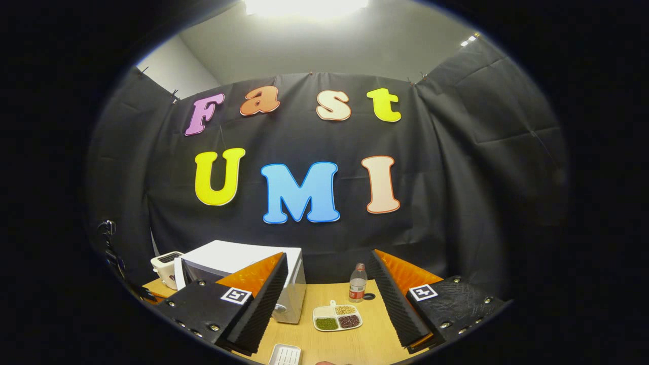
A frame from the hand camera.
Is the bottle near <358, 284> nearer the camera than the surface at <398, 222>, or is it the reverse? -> the bottle near <358, 284>
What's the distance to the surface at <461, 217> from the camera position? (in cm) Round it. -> 53 centimeters
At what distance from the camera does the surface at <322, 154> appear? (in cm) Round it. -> 73 centimeters
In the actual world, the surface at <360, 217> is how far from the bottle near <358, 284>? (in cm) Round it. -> 34 centimeters
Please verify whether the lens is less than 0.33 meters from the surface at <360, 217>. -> no
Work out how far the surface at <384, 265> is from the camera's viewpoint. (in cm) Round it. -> 11 centimeters
